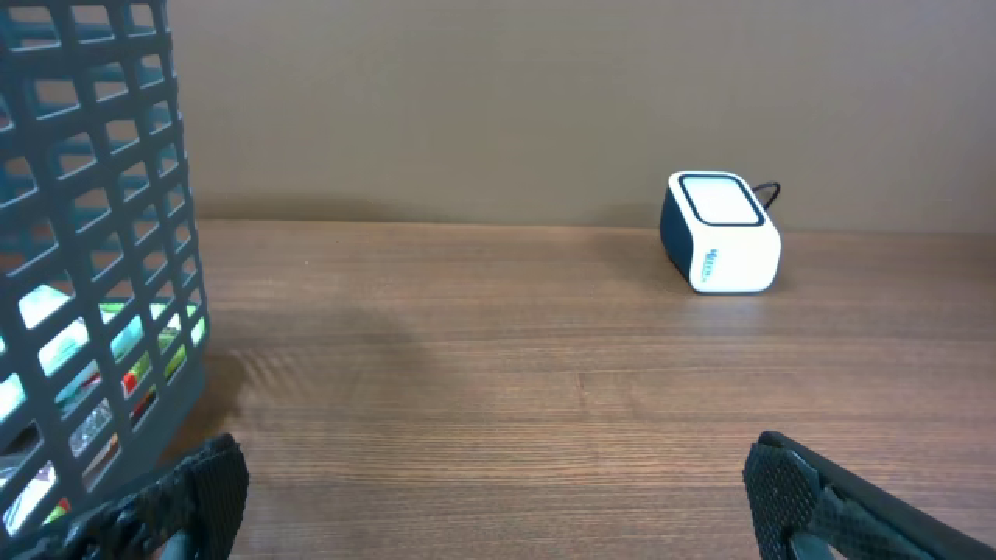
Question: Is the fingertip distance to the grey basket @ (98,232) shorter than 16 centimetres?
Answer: No.

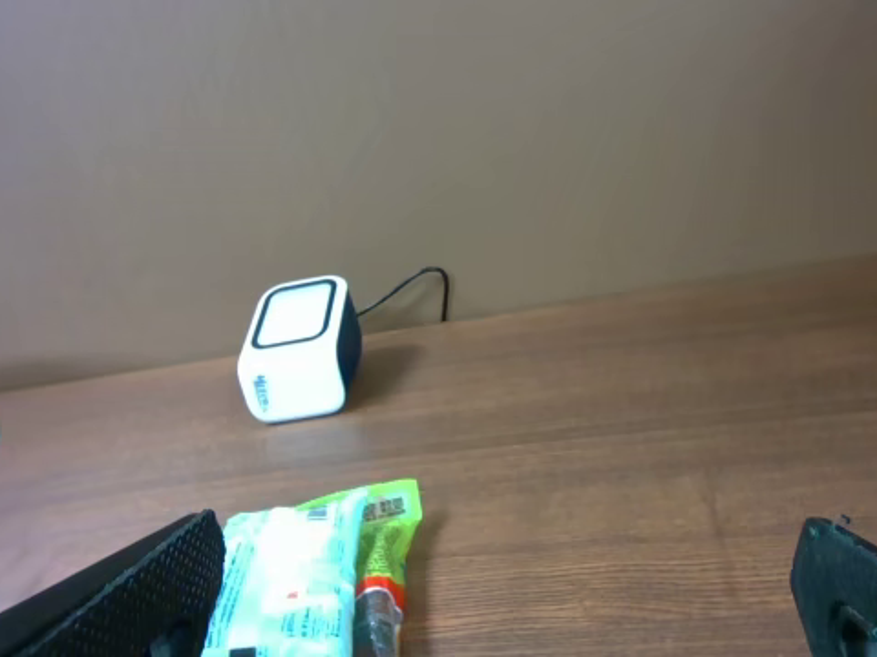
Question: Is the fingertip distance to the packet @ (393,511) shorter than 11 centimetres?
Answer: No.

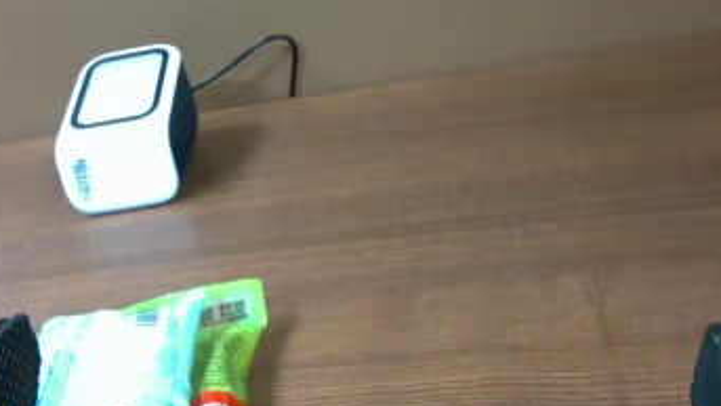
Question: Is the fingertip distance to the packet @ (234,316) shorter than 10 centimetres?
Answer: No.

